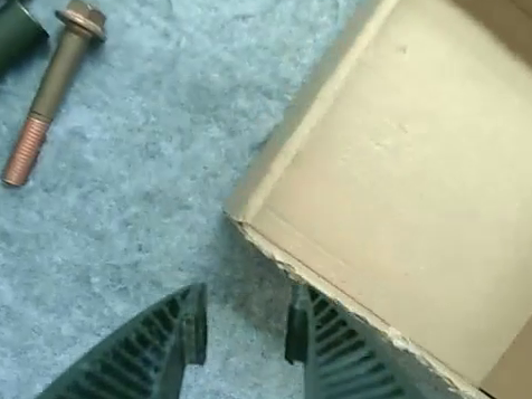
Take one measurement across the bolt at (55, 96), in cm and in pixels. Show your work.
True size ≈ 6.9 cm
Edge pixels: (30, 172), (87, 2)
Apparent size = √((87 - 30)² + (172 - 2)²) = 179 px
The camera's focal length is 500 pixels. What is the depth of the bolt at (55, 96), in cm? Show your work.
Depth = focal length · true size / apparent size = 500 · 6.9 / 179 = 19.3 cm
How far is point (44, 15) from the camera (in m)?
0.199
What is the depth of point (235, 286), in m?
0.217
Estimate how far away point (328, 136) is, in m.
0.218
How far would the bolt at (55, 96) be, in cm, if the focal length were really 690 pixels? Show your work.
Depth = focal length · true size / apparent size = 690 · 6.9 / 179 = 26.6 cm
